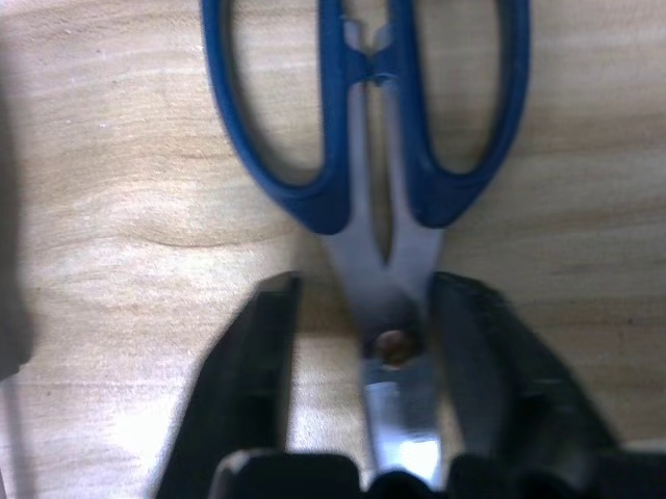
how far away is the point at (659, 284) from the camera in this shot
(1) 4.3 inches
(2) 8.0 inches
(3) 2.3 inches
(1)
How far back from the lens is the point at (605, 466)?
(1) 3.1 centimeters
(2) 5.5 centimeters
(2)
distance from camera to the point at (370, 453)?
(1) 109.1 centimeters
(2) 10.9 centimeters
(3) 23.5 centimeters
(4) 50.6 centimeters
(2)
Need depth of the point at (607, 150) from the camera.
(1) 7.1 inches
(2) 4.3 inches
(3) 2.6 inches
(2)
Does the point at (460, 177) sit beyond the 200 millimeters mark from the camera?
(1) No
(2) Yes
(1)
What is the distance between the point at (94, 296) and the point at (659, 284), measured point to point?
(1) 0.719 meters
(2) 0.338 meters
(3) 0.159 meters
(3)
